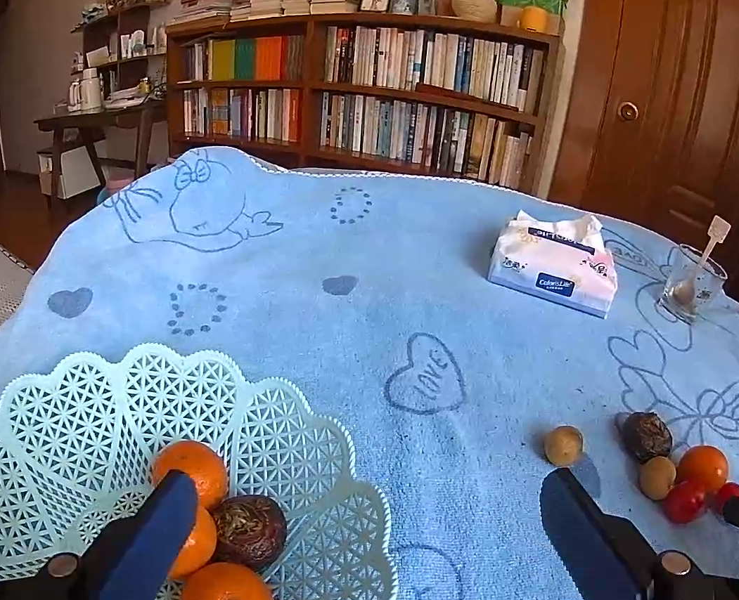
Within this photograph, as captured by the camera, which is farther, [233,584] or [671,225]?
[671,225]

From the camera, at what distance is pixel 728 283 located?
113.7 centimetres

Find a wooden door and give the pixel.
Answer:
(701, 69)

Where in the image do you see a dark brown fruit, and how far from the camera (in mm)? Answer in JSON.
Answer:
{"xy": [249, 531], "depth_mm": 167}

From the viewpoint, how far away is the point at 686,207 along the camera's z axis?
1.165 meters

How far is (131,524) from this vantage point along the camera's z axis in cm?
7.4

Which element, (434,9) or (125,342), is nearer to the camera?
(125,342)

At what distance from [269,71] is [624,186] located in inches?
54.71

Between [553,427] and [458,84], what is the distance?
1256 millimetres

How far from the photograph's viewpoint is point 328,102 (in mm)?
1480

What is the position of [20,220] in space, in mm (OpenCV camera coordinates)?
(-2520, -679, 2359)

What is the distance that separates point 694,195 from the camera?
3.724 ft

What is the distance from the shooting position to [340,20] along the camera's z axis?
1.254 meters

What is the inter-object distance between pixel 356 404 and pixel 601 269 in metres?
0.276

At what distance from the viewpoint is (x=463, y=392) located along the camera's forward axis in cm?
29.1

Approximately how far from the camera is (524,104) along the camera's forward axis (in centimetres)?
117.4

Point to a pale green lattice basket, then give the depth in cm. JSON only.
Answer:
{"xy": [40, 414], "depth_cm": 17.7}

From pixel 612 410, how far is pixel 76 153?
10.635ft

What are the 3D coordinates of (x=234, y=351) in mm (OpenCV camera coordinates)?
(-96, 35, 296)

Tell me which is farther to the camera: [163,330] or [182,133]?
[182,133]
